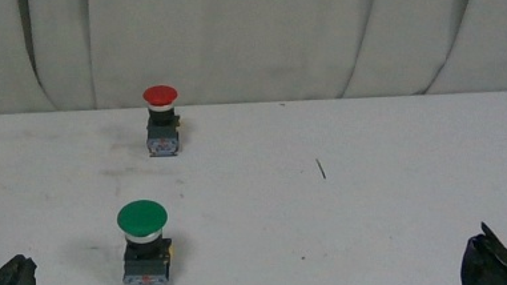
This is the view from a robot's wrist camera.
Looking at this photo, is the red button at (160, 95) or the green button at (141, 217) farther from where the picture was taken?
Answer: red button
The green button at (141, 217): how wide? Answer in meters.
Answer: 0.037
